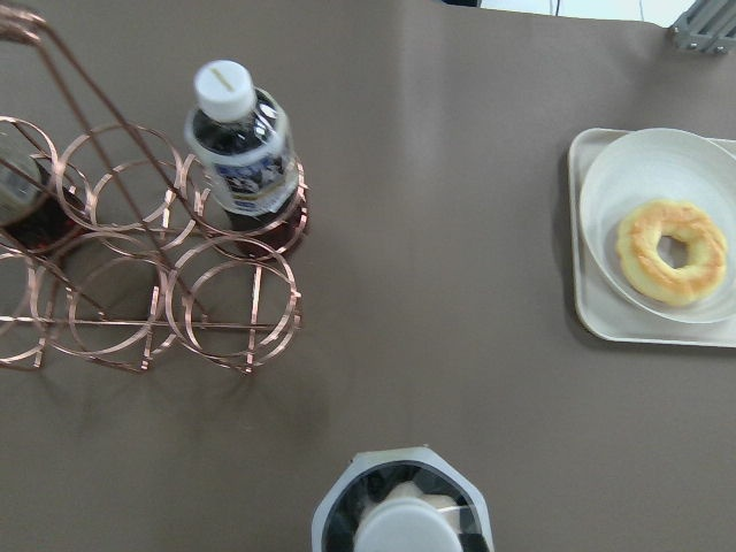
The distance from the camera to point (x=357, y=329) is 48.0 cm.
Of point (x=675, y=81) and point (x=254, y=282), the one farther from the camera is point (x=675, y=81).
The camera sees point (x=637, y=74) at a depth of 58.9 cm.
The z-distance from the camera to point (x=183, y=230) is 49.1 cm.
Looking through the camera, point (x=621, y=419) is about 47.6 cm away.
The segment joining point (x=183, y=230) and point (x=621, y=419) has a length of 43.0 cm.
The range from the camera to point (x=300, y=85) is 54.9 cm.
